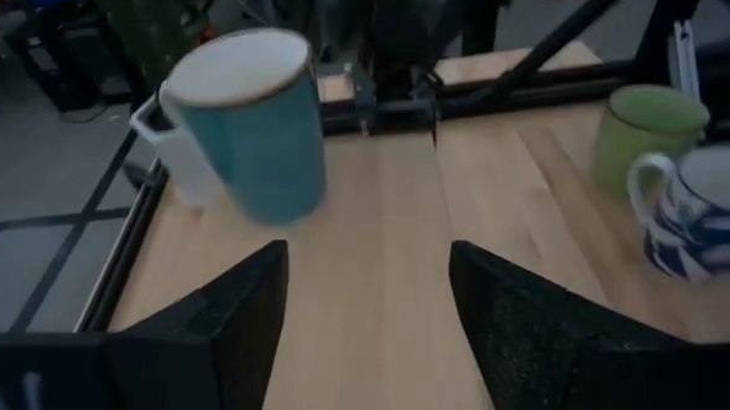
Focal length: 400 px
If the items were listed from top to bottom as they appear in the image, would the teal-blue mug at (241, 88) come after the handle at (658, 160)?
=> No
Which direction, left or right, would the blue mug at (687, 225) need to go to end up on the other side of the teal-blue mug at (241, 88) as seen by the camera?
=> Left
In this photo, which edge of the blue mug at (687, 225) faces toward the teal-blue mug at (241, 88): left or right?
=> Left
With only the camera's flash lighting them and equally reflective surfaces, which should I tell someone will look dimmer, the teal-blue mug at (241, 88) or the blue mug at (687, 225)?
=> The blue mug
